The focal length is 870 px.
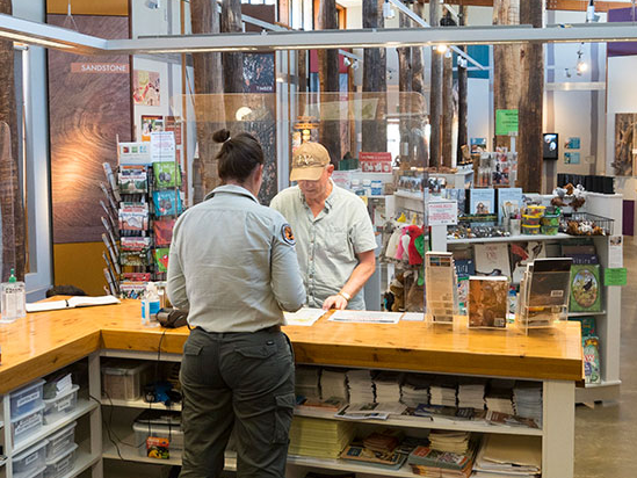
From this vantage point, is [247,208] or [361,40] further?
[361,40]

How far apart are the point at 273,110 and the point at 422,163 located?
3.92 ft

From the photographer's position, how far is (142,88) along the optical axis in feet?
32.8

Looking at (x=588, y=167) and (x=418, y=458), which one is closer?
(x=418, y=458)

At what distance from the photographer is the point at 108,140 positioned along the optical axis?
9727 mm

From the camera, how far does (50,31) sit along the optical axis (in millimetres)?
3927

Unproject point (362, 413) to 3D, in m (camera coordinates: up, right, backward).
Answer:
(-0.75, 0.19, -3.72)

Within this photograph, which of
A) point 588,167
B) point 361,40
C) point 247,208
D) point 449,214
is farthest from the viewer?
point 588,167

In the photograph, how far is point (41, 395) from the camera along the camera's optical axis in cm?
376

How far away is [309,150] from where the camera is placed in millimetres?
4558

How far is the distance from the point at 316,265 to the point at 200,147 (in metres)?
2.46

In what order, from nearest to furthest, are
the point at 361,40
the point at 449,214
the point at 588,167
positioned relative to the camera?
the point at 361,40, the point at 449,214, the point at 588,167

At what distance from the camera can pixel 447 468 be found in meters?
3.62

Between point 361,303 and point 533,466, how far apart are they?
1.54 metres

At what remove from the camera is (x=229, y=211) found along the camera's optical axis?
3.33 m

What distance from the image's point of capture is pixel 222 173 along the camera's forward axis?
3442 mm

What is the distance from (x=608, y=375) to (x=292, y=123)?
2999 millimetres

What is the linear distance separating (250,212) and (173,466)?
1.72 m

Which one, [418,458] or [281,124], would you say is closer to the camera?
[418,458]

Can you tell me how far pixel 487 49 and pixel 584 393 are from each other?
20.7 m

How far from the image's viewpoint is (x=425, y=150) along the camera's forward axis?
6696 mm

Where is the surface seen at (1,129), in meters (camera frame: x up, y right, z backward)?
(0.67, -1.94, -5.40)

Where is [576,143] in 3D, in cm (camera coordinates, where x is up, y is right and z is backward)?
(268, 720, -2416)
